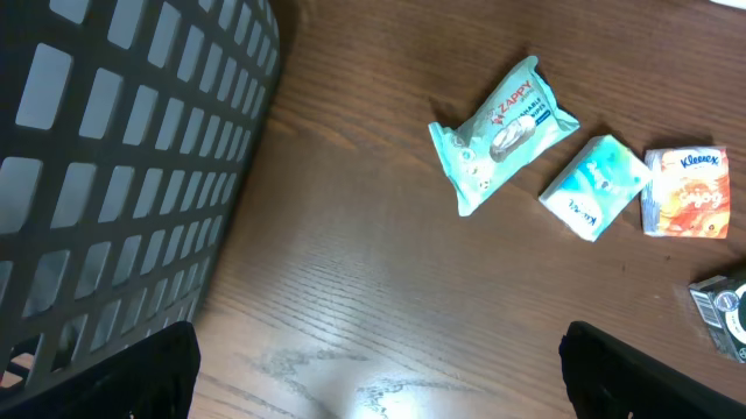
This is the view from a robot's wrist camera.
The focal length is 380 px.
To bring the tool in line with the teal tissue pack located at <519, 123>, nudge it right.
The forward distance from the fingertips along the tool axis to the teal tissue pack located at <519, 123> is 22.5 centimetres.
